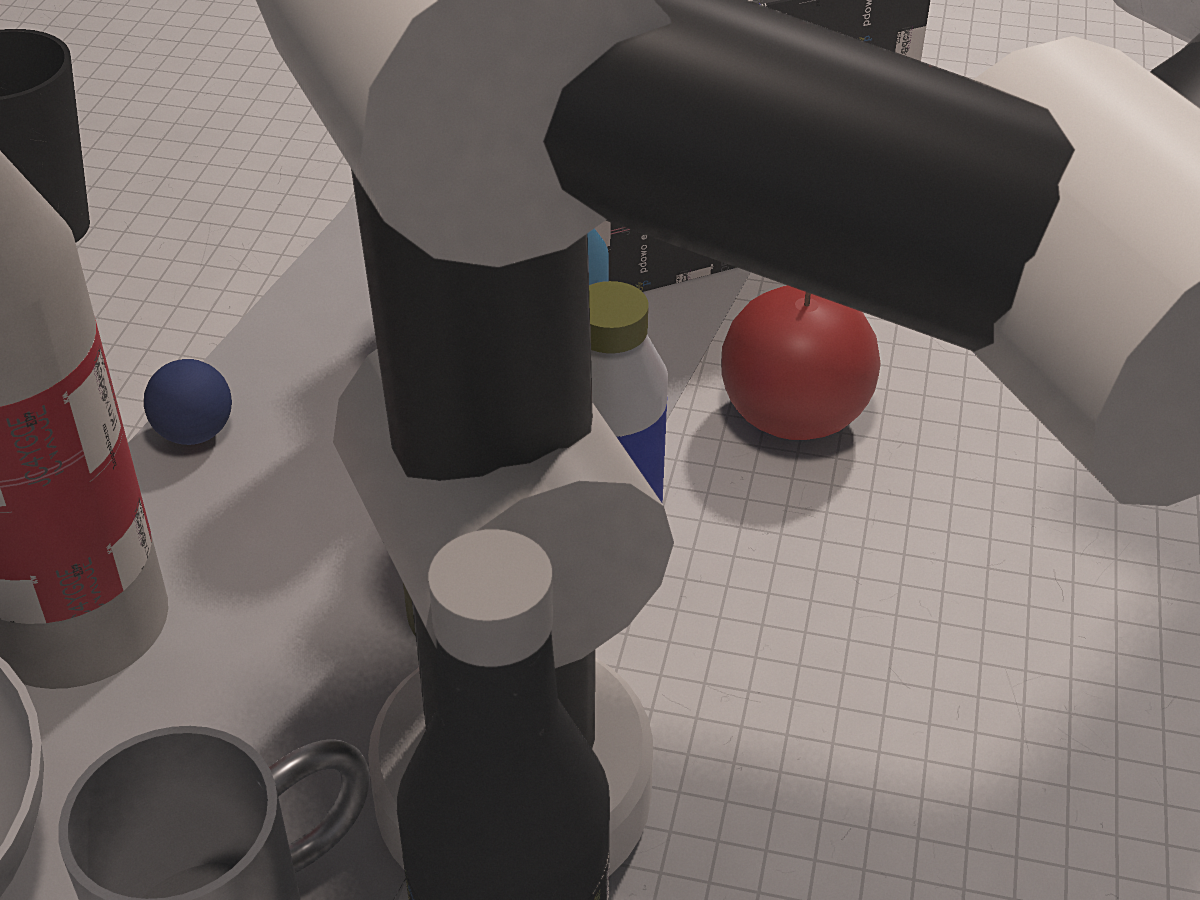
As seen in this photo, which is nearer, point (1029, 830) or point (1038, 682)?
point (1029, 830)

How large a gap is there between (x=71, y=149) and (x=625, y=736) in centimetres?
45.9

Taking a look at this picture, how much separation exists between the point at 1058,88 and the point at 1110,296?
2.41 inches

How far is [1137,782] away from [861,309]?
0.316 m

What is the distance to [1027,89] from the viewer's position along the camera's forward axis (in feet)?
1.281

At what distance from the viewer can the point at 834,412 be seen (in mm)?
738

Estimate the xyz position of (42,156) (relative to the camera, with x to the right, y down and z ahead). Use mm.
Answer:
(-285, -150, 835)

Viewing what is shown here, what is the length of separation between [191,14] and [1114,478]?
0.846m

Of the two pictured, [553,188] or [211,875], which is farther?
[211,875]

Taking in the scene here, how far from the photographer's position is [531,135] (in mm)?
379

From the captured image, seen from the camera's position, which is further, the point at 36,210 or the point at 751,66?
the point at 36,210

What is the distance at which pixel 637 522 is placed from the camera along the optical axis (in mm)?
484

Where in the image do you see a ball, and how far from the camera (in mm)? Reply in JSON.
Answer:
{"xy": [187, 401], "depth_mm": 741}

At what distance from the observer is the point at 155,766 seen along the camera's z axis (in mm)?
553

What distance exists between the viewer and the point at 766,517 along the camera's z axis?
2.416ft

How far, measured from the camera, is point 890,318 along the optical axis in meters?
0.401

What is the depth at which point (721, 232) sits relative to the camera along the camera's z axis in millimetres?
388

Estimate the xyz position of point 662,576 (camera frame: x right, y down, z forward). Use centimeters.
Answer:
(1.9, 3.9, 50.6)
